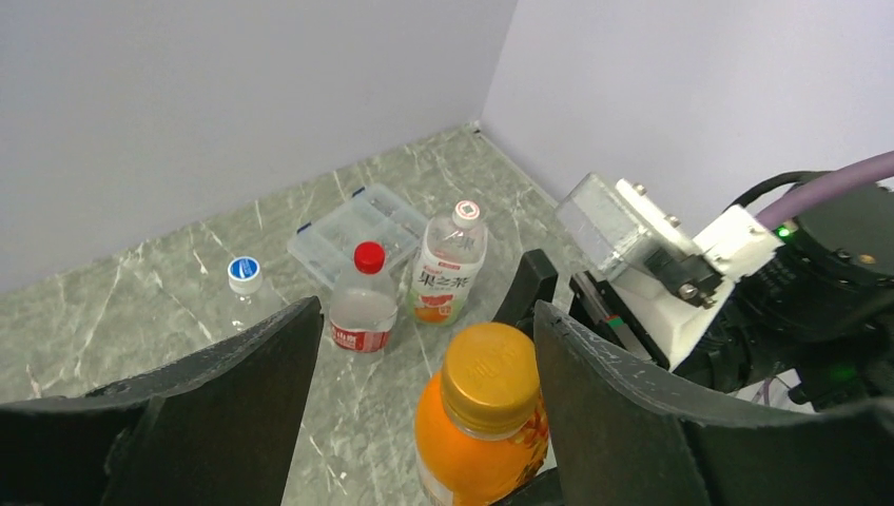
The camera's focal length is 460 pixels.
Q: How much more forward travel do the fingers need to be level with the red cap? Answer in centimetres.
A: 21.8 cm
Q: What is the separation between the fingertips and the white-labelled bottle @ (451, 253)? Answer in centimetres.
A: 40.9 cm
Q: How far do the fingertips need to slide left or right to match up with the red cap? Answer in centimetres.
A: 7.4 cm left
